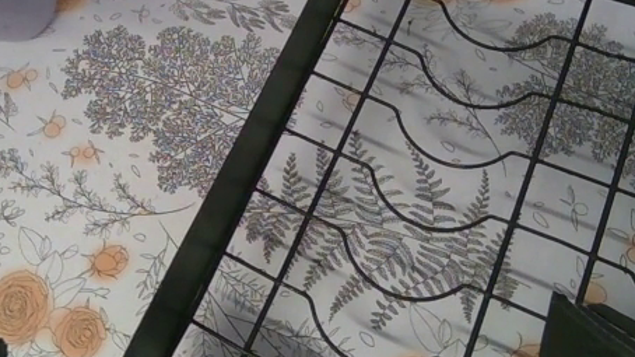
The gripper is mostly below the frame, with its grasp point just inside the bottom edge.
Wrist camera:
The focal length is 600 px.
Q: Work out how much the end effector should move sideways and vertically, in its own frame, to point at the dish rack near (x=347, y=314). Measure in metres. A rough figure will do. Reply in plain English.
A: To center the dish rack near (x=347, y=314) on the tool axis, the gripper moves 0.03 metres to the right and 0.14 metres down.
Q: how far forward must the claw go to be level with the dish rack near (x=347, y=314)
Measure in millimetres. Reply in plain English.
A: Along the gripper's pointing direction, the dish rack near (x=347, y=314) lies ahead of the fingertips by 161 millimetres.
